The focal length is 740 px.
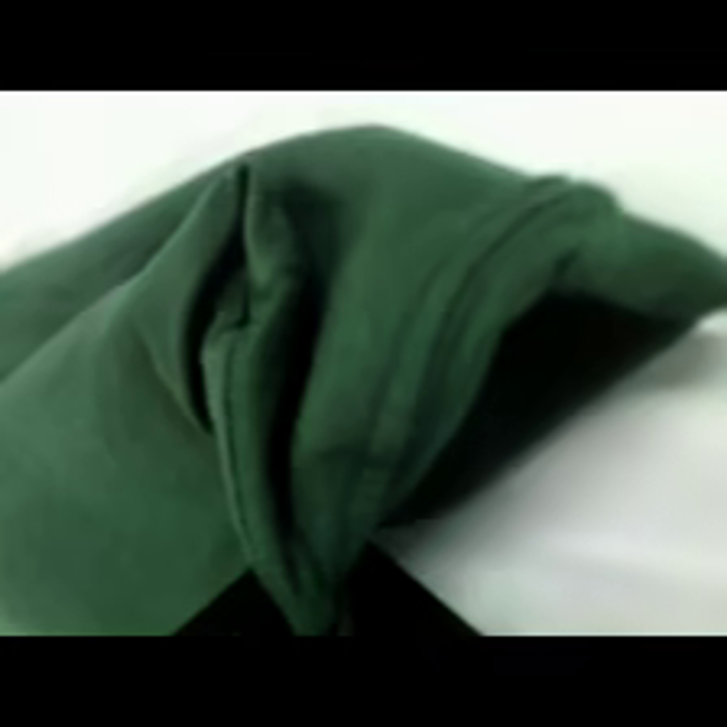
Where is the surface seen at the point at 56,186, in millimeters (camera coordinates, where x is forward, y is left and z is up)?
(246, 85, 72)

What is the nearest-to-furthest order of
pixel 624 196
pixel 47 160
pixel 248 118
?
pixel 624 196 → pixel 248 118 → pixel 47 160

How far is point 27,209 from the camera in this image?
262 mm

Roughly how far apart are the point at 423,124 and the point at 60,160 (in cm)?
14.3

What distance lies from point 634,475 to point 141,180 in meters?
0.15

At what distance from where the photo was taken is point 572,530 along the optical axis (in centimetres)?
14.4

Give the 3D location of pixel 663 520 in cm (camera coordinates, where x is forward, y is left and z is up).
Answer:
(12.9, -6.0, -2.0)

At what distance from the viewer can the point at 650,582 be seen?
0.13m

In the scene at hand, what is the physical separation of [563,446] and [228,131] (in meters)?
0.11

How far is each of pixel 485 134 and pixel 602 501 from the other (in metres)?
0.07

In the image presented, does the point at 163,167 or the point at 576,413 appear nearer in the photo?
the point at 576,413

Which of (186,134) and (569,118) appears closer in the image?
(569,118)

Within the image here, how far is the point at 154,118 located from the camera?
0.666ft

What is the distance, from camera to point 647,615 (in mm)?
134

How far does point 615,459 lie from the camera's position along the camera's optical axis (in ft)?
0.45

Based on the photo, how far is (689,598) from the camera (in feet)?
0.42

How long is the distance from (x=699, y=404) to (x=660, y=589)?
34mm

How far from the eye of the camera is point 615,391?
0.464 ft

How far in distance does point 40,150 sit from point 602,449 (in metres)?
0.20

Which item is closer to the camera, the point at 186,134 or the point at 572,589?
the point at 572,589

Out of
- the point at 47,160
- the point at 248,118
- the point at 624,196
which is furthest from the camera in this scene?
the point at 47,160

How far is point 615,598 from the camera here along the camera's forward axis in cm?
13.8

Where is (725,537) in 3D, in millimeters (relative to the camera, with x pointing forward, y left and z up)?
(122, -67, -22)
